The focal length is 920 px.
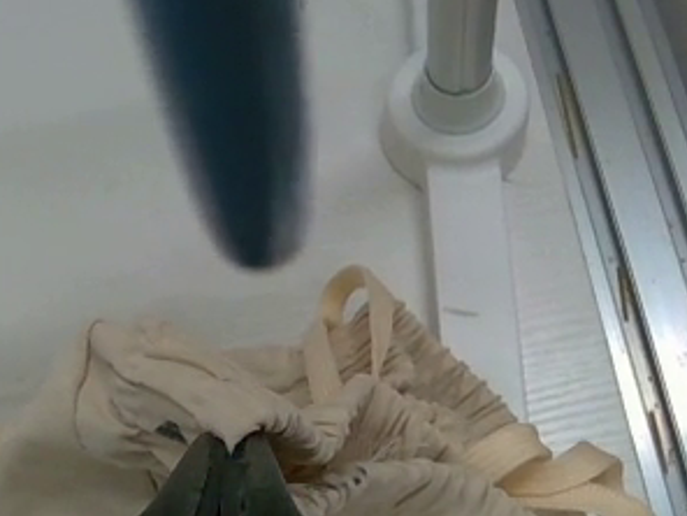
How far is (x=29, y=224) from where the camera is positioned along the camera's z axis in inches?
15.26

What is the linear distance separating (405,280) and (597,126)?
0.388 ft

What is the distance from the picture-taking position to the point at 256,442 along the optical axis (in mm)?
138

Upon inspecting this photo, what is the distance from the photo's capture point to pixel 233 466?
0.124 m

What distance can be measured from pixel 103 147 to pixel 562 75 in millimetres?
210

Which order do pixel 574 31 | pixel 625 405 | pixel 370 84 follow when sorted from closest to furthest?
pixel 625 405 → pixel 370 84 → pixel 574 31

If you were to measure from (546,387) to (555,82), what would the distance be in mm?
153

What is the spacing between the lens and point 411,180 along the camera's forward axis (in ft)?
1.266

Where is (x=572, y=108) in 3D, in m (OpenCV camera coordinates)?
(0.101, -0.066, 0.427)

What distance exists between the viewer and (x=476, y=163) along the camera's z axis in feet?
1.208

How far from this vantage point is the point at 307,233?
1.259ft

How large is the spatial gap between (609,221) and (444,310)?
0.102 m

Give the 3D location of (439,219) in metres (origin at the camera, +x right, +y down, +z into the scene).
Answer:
(0.036, -0.014, 0.360)

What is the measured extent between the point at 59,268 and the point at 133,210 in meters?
0.040

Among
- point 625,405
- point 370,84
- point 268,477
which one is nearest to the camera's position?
point 268,477

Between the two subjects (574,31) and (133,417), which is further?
(574,31)

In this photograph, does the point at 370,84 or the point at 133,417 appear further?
the point at 370,84

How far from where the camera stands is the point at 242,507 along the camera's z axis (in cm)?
10.5

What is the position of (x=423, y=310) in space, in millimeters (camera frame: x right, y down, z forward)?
(31, 21, 366)

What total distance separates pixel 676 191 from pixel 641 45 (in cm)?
7.3

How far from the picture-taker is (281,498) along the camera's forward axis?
110 mm

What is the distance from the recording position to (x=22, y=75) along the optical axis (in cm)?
41.9

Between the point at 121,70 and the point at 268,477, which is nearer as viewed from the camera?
the point at 268,477
